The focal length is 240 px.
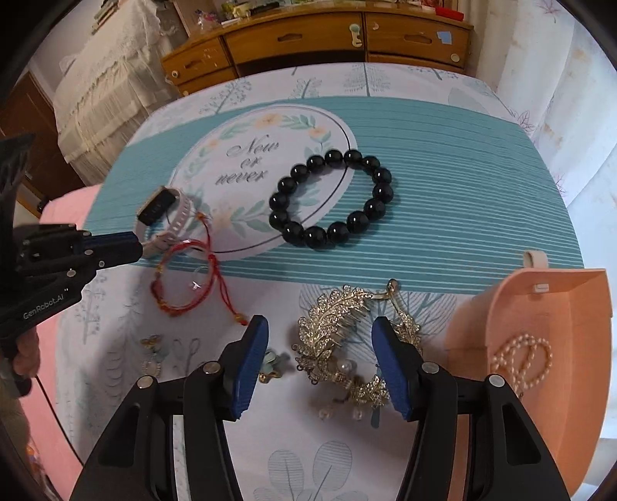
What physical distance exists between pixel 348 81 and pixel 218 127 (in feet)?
0.60

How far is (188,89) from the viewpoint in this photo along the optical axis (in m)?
0.72

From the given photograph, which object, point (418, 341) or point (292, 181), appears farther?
point (292, 181)

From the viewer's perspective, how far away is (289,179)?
17.3cm

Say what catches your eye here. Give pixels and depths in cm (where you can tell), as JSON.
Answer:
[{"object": "peach box", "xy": [540, 308]}, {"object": "gold leaf hairpiece", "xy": [339, 339], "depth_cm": 12.6}, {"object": "black bead bracelet", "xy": [331, 200]}]

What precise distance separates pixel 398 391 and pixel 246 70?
1047mm

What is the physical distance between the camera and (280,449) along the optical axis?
0.11m

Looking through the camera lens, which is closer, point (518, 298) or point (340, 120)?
point (518, 298)

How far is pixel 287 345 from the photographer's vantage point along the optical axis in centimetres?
13.8

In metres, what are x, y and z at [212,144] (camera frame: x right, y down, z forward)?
(-0.125, -0.141, 0.232)

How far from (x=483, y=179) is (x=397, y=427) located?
0.676 ft

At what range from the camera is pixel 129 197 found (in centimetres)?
23.1

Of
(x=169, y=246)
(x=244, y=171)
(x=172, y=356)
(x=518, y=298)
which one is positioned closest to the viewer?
(x=518, y=298)

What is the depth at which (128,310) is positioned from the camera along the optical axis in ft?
0.55

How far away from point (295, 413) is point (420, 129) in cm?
26.3

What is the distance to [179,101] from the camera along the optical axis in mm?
329

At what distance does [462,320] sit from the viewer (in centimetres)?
11.1

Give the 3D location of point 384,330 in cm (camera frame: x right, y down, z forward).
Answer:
(3.0, 3.0, 10.1)
